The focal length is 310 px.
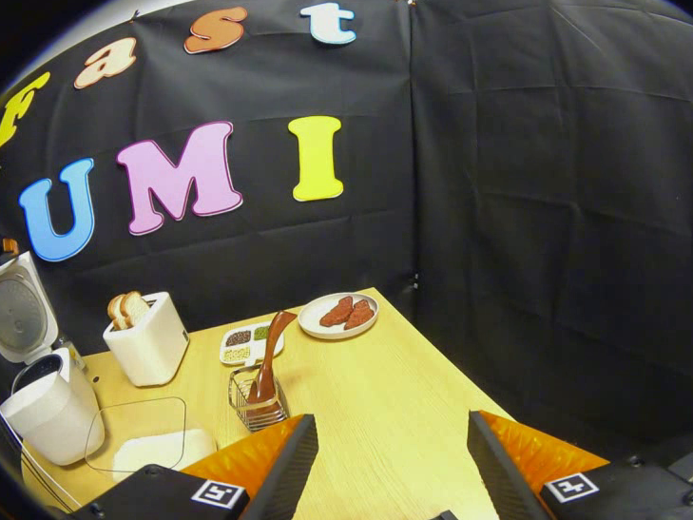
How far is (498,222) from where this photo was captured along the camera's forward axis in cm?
76.8

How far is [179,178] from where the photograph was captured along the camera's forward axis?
0.76m

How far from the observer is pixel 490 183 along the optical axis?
0.76 metres

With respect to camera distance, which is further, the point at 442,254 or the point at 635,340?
the point at 442,254

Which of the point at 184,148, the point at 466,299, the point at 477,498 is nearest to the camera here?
the point at 477,498

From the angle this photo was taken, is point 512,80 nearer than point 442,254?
Yes

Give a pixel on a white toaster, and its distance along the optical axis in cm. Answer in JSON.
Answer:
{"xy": [148, 340], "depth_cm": 51.8}

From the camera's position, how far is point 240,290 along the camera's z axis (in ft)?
2.96

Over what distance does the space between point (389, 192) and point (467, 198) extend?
0.912ft

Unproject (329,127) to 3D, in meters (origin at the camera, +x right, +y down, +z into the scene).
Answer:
(-0.066, -0.474, 0.882)

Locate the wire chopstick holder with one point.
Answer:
(260, 412)

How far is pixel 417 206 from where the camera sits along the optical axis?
3.448 feet

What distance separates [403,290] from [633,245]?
0.83 metres

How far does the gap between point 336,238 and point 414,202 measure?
0.33m

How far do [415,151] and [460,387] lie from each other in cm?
87.9

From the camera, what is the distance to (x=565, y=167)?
1.790 feet

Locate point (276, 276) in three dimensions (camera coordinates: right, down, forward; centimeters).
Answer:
(-22.1, 5.5, 93.4)

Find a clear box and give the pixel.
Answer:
(144, 440)

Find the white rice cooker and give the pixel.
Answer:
(52, 405)

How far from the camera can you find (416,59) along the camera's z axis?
85.4 centimetres

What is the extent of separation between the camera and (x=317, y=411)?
0.45 metres

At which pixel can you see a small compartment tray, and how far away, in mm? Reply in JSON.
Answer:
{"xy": [250, 343], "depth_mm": 674}
